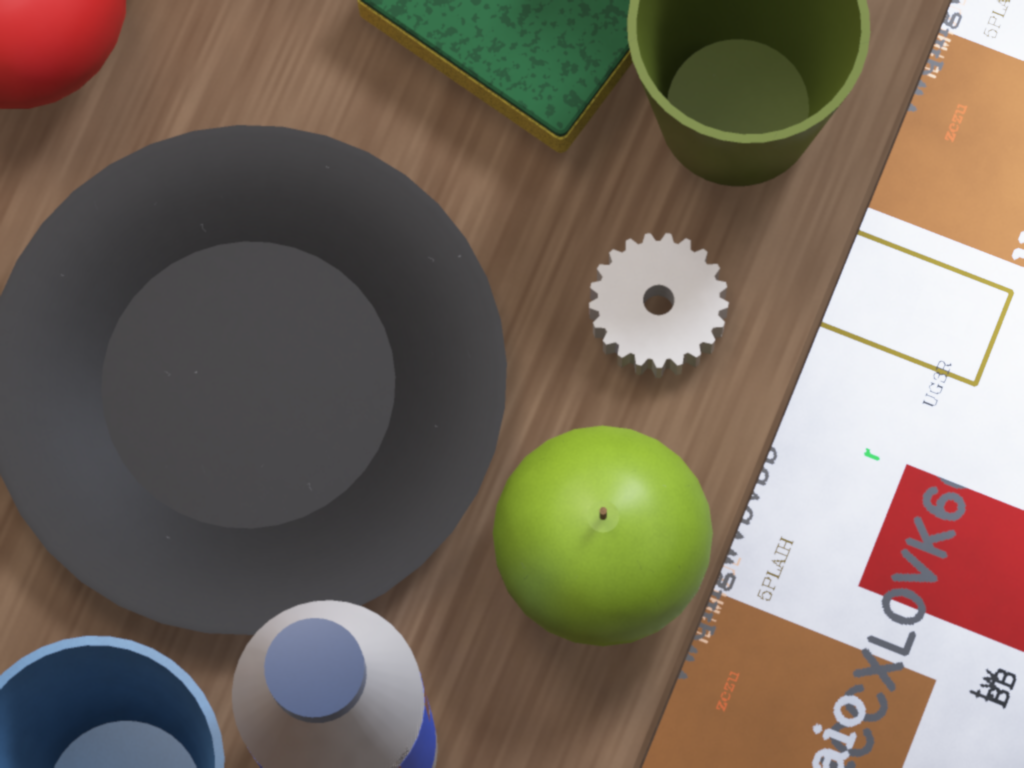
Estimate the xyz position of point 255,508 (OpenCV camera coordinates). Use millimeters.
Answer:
(-90, 44, 1322)

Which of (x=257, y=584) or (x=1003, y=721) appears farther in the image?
(x=1003, y=721)

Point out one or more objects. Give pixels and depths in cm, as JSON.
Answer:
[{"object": "gear", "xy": [666, 280], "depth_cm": 132.6}, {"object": "bottle", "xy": [332, 692], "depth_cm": 112.5}]

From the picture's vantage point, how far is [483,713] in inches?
51.52

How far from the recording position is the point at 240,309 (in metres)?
1.34

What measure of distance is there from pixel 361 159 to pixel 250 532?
0.14 m

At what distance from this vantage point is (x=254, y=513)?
4.337 ft

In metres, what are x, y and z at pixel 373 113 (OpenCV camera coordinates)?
(-0.050, -0.097, 1.358)

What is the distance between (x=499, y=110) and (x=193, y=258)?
0.400ft

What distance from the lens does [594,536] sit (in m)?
1.25

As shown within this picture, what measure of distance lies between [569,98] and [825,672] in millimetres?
797

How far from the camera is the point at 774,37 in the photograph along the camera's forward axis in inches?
53.07

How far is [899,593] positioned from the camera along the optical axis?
207.7cm

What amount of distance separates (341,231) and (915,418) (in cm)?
81.5

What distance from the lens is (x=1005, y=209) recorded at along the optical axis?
2125 mm

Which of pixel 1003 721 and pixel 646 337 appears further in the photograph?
pixel 1003 721

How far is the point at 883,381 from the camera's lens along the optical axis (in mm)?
2104
